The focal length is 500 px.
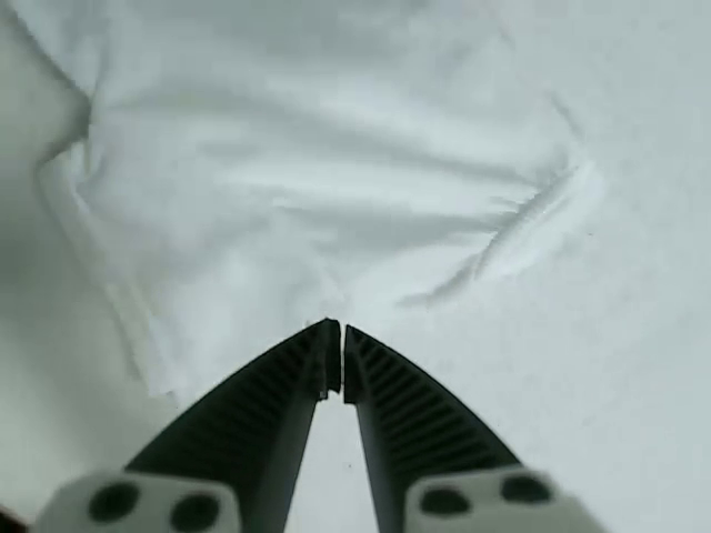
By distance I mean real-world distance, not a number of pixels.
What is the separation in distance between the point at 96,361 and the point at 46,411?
0.037 metres

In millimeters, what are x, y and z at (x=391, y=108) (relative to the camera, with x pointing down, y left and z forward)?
(-65, -10, 206)

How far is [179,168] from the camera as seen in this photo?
0.209 meters

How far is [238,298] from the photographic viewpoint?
226 millimetres

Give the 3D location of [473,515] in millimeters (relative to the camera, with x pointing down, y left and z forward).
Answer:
(36, -15, 72)

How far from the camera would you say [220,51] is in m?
0.197

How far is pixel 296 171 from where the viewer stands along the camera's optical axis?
0.693 feet

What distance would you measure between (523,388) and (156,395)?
0.176m

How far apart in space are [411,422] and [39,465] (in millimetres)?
235

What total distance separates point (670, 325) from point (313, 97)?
0.195 meters

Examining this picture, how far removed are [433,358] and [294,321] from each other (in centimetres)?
6.8

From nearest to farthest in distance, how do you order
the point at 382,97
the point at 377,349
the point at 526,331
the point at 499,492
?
the point at 499,492
the point at 377,349
the point at 382,97
the point at 526,331

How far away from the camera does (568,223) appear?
22.3cm

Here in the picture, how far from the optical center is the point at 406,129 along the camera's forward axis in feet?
0.683

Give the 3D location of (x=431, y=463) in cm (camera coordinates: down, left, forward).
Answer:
(3.4, -1.1, 8.6)

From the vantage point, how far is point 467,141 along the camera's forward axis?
211 millimetres

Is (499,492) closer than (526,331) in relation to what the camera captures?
Yes

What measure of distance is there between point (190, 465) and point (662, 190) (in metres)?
0.220

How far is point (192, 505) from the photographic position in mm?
73

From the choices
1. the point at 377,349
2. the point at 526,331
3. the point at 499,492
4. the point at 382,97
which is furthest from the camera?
the point at 526,331

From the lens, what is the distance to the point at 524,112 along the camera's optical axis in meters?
0.208

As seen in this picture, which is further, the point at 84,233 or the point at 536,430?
the point at 536,430

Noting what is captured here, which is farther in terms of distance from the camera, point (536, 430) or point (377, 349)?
point (536, 430)
